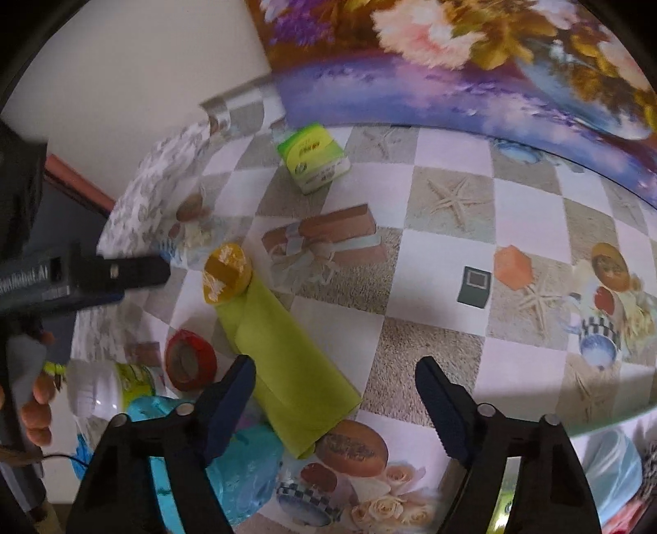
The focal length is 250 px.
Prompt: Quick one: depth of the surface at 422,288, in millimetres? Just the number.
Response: 153

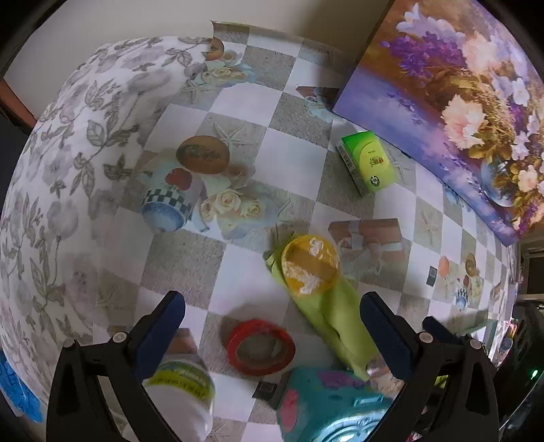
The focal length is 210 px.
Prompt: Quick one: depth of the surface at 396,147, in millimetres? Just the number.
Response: 219

